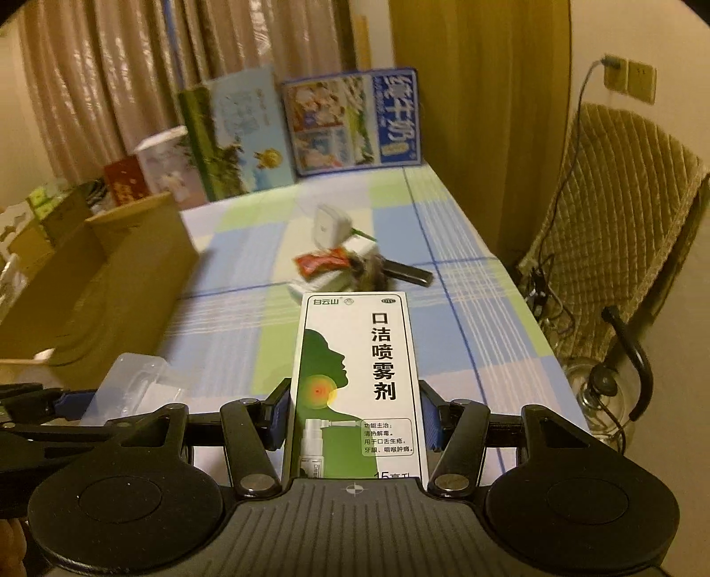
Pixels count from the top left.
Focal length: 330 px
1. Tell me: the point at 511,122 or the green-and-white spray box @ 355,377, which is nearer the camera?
green-and-white spray box @ 355,377
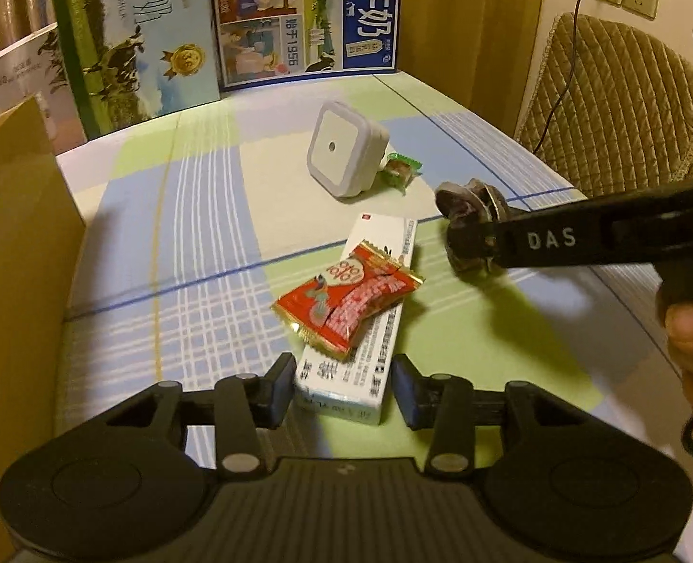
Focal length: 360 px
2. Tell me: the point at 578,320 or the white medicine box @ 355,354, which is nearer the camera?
white medicine box @ 355,354
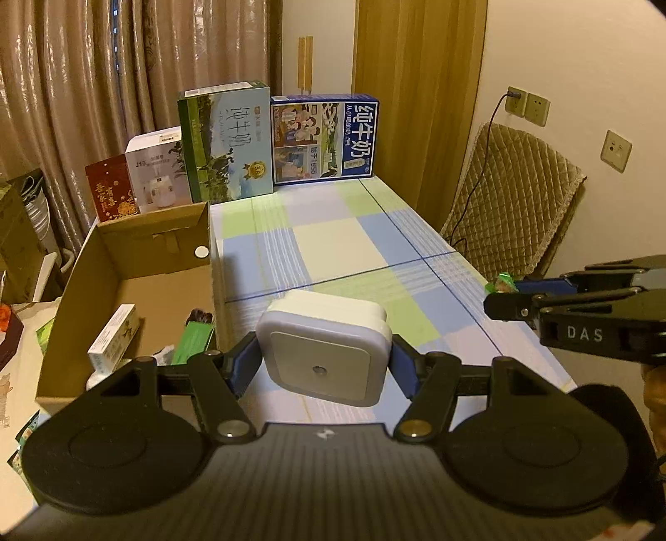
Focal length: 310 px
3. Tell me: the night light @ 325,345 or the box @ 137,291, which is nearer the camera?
night light
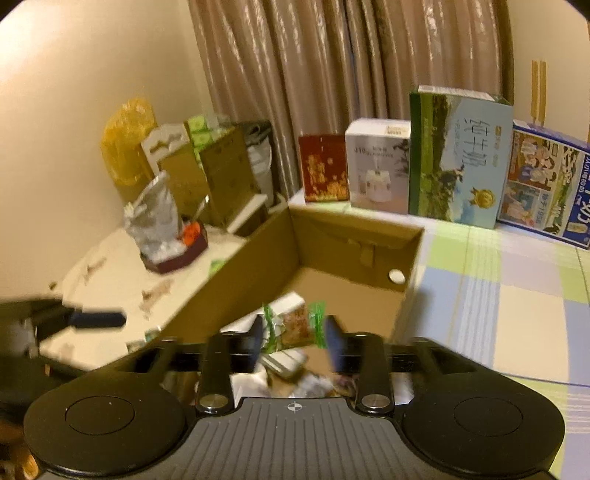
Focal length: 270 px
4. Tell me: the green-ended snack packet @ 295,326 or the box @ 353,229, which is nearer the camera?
green-ended snack packet
